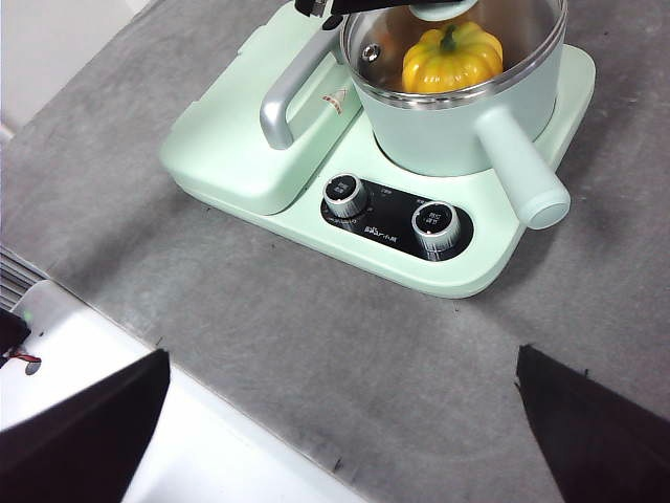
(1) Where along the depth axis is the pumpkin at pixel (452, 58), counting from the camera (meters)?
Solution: 0.373 m
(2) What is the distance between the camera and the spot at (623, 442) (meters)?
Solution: 0.082 m
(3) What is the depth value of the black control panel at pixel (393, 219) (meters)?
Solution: 0.374 m
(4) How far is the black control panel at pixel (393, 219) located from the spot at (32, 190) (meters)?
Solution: 0.570 m
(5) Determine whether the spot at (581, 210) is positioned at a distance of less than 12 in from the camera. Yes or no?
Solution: no
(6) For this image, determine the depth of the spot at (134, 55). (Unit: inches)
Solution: 31.0 in
